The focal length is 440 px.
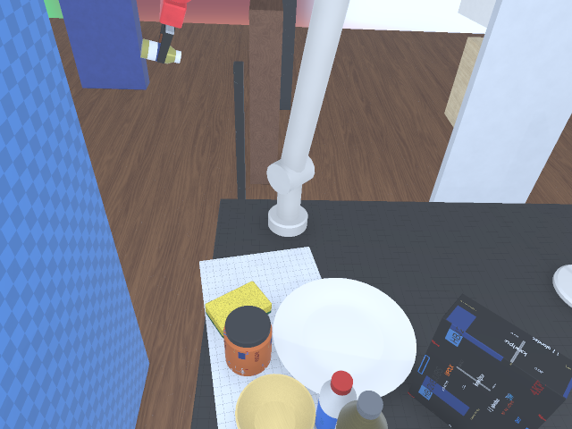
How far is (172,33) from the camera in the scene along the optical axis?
0.97m

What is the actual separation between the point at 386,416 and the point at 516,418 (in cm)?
19.6

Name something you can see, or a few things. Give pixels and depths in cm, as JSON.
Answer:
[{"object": "bottle", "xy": [154, 51], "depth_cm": 107.3}, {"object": "plate", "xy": [344, 335], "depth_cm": 81.5}, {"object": "sponge", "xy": [234, 300], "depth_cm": 83.5}]

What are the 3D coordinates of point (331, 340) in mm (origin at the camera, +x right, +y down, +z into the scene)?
(83, 232, 806)

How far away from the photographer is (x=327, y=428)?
2.111ft

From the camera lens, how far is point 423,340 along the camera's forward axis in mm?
821

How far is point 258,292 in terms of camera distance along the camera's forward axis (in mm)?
852

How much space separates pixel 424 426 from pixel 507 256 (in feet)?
1.59

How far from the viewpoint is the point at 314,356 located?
0.78 metres

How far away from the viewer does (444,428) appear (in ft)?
2.29

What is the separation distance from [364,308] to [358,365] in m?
0.13

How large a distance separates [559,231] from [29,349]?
1.19 m

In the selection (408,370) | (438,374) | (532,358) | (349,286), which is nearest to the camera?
(532,358)

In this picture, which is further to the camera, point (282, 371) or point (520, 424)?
point (282, 371)

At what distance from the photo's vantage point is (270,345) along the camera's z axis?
2.390 feet

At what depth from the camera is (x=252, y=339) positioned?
68.9cm

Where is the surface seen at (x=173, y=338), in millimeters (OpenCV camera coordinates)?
(-440, 486, 1714)

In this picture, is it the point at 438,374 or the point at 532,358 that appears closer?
the point at 532,358
